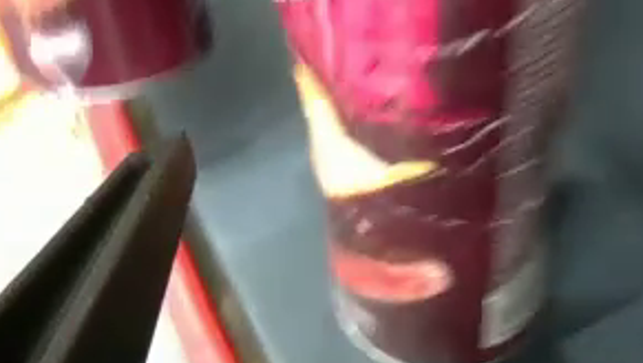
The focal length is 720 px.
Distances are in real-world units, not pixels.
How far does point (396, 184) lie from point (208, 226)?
12.6 cm

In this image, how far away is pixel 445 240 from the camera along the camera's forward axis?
0.561ft

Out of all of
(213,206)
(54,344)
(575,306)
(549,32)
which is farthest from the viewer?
(213,206)

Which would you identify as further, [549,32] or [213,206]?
[213,206]

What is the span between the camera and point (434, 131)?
146 millimetres

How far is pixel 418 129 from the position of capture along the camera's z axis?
0.482 ft

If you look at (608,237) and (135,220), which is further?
(608,237)

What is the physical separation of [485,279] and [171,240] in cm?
9.6

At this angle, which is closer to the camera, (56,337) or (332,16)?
(56,337)

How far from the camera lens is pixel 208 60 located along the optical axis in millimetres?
326

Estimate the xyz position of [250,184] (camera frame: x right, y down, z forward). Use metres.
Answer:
(-0.026, 0.001, 0.281)

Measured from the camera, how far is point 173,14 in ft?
0.802

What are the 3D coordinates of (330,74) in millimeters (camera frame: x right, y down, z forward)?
(2, -22, 148)

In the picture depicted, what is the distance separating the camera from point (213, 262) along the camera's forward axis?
10.34 inches

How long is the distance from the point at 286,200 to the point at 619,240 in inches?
4.79

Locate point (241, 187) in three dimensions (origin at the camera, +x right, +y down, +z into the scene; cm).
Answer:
(-2.9, 0.2, 28.0)

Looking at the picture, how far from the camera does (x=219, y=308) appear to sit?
251 mm

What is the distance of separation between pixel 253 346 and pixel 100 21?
4.45 inches

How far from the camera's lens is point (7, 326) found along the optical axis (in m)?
0.088

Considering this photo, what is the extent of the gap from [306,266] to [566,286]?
89mm

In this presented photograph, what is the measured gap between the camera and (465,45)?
13.0cm

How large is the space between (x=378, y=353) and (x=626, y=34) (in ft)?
0.571

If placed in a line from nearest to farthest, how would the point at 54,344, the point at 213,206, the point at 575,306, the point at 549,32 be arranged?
the point at 54,344 < the point at 549,32 < the point at 575,306 < the point at 213,206
